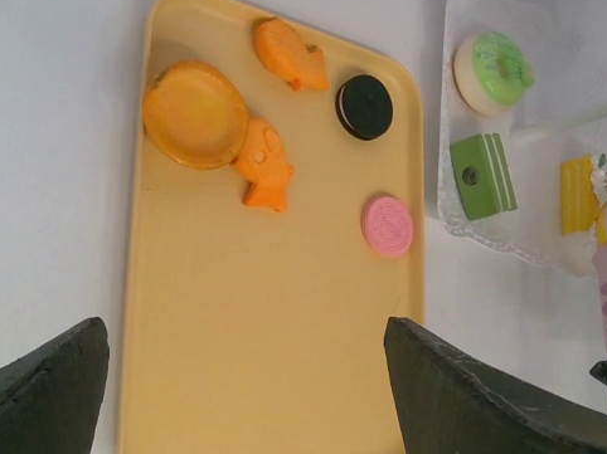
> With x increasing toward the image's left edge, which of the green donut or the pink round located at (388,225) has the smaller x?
The green donut
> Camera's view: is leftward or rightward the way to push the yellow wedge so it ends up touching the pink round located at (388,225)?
Leftward
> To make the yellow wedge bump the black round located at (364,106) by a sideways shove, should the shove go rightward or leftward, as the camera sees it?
Leftward
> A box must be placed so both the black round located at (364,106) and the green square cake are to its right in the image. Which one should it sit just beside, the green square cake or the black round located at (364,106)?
The black round
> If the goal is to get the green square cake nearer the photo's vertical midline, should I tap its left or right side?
Right
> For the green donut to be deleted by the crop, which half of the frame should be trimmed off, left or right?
Right
